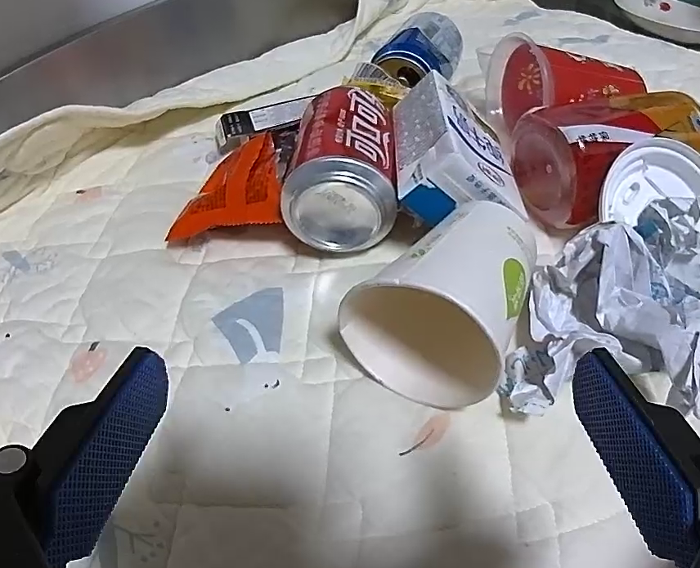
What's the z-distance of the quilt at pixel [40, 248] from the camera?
0.328m
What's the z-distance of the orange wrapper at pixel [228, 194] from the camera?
0.301m
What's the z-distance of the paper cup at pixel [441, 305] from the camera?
0.185m
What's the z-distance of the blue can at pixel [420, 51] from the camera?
0.370m
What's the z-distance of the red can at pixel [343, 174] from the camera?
0.253m
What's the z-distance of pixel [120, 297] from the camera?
0.287m
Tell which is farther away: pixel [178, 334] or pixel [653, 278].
pixel [178, 334]
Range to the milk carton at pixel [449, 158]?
0.235m
